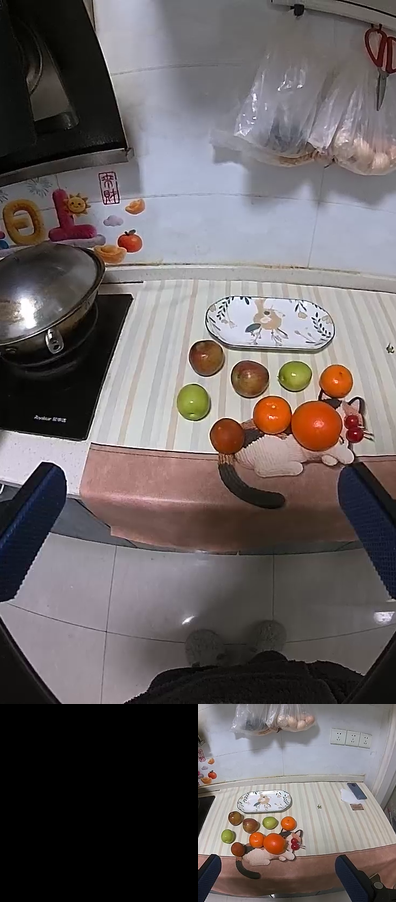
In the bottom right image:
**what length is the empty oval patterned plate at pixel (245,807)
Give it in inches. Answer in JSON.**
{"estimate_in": 11.3}

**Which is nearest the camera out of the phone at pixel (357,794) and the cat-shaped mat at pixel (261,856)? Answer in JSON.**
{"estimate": "cat-shaped mat"}

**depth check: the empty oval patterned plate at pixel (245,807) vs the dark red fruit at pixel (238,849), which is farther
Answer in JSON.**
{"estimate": "empty oval patterned plate"}

